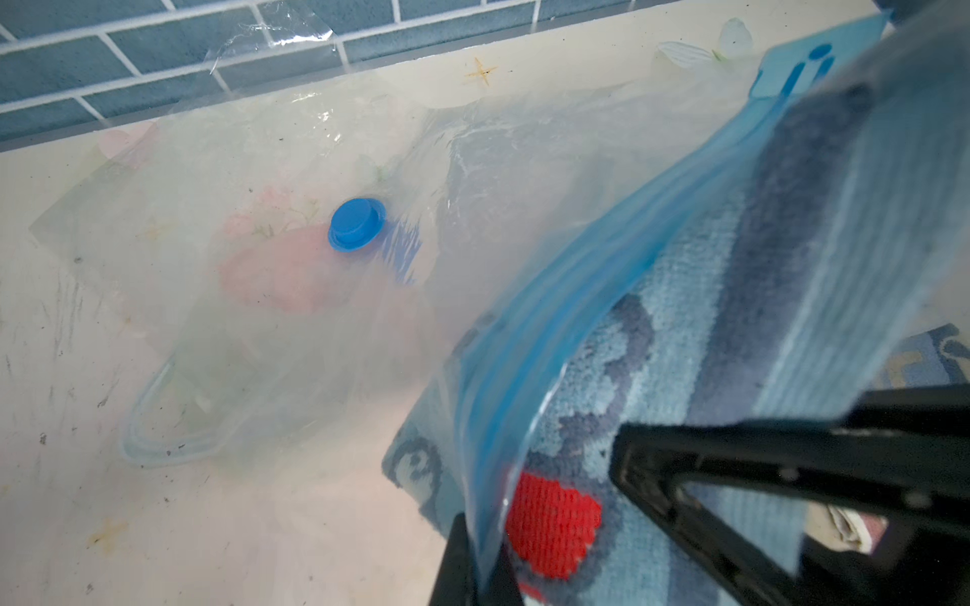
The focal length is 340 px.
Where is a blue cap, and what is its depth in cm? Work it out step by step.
Pixel: (355, 223)
Endpoints: (330, 224), (383, 224)
Apparent size = 383 - 330 = 53 px
Real size ~ 4.2 cm
Depth = focal length * real size / apparent size = 340 * 4.2 / 53 = 26.9 cm
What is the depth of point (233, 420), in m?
0.25
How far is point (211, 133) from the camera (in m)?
0.31
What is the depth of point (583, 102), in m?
0.34
